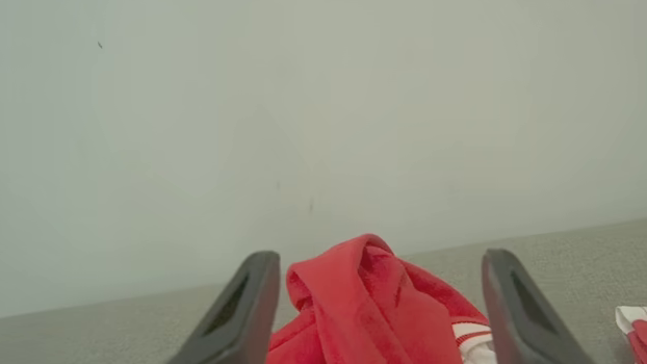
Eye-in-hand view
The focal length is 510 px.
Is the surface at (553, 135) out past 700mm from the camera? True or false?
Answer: false
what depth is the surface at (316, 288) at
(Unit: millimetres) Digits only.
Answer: 212
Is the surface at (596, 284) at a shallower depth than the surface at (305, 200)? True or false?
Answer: true
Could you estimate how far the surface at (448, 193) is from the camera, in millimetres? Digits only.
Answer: 602
